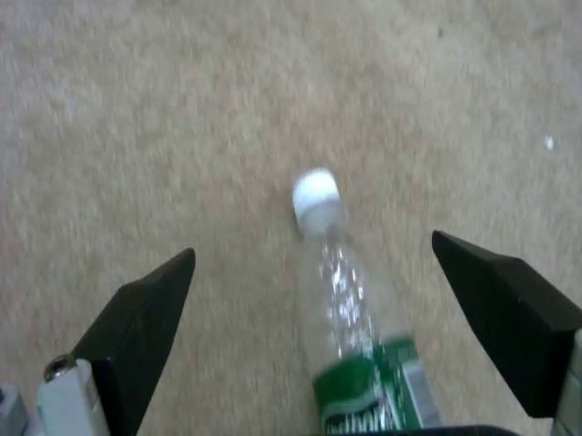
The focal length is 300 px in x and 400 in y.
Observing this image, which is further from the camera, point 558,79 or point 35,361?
point 558,79

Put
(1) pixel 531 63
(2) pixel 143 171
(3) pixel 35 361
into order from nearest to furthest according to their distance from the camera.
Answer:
1. (3) pixel 35 361
2. (2) pixel 143 171
3. (1) pixel 531 63

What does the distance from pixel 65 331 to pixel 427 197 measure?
0.273 m

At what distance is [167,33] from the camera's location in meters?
0.255

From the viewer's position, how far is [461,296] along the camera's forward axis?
108 mm

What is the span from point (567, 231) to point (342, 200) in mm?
247

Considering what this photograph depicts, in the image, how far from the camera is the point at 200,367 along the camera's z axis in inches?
6.82

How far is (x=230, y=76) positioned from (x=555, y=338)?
0.245 meters

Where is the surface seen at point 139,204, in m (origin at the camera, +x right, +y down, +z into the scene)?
(-0.100, -0.005, 0.197)

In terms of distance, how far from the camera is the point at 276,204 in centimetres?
22.4

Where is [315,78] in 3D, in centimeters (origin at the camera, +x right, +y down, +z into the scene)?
(2.3, -9.6, 28.2)

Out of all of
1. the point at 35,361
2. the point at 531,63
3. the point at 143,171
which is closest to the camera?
the point at 35,361

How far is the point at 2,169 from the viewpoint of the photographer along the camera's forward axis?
0.183 metres

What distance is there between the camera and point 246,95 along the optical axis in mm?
253

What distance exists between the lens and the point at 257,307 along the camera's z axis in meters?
0.194

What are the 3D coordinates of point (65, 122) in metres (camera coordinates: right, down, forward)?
(-0.155, -0.048, 0.204)

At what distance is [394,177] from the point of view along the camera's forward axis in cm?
26.4

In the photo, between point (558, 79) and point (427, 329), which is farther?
point (558, 79)

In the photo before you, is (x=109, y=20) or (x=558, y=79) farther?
(x=558, y=79)

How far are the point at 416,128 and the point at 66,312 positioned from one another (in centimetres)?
29.9

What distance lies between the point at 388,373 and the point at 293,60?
22.2 cm

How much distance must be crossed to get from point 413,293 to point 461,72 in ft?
0.772

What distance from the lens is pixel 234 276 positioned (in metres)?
0.197
